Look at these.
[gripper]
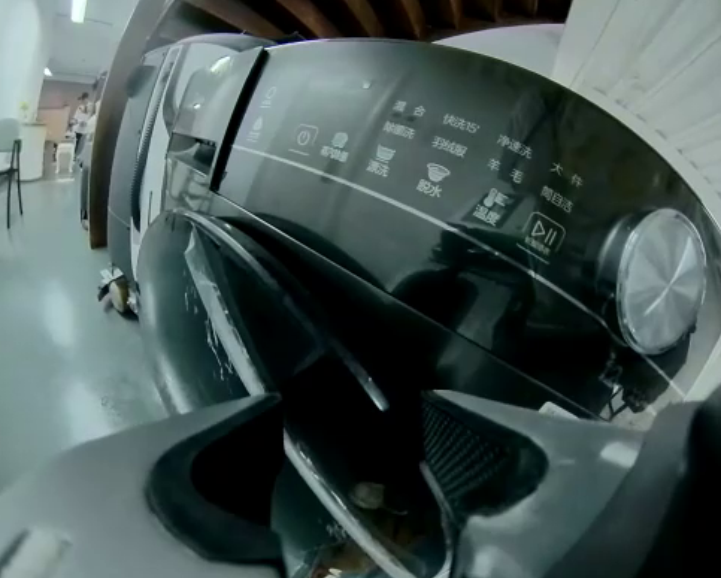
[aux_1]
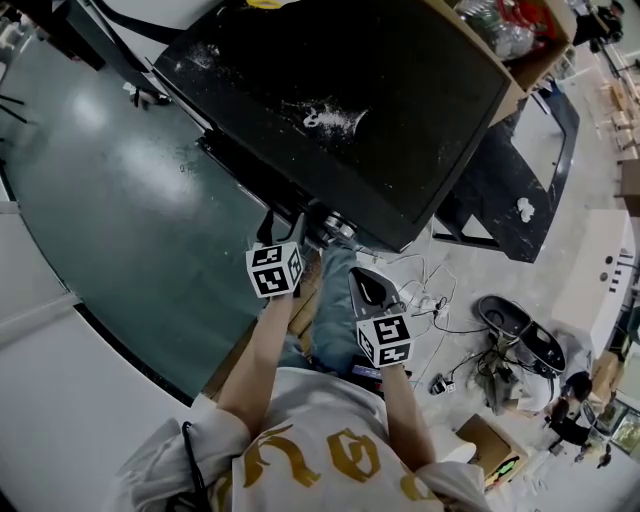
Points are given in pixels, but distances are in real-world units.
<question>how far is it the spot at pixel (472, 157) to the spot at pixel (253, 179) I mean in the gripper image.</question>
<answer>Approx. 0.137 meters.</answer>
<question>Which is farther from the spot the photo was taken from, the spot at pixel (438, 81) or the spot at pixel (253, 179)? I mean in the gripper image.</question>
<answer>The spot at pixel (253, 179).</answer>
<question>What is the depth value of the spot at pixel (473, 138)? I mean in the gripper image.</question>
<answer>Approx. 0.082 meters.</answer>
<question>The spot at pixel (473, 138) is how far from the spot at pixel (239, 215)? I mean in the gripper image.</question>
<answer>Approx. 0.157 meters.</answer>
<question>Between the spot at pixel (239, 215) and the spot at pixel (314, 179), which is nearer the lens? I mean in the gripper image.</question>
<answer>The spot at pixel (314, 179).</answer>
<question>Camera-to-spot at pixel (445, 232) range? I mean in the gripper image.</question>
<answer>Approx. 0.096 meters.</answer>
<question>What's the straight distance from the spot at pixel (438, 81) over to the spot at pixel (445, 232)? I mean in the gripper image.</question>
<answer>Approx. 0.075 meters.</answer>
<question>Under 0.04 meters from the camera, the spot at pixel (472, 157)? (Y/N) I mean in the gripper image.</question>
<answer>N.</answer>
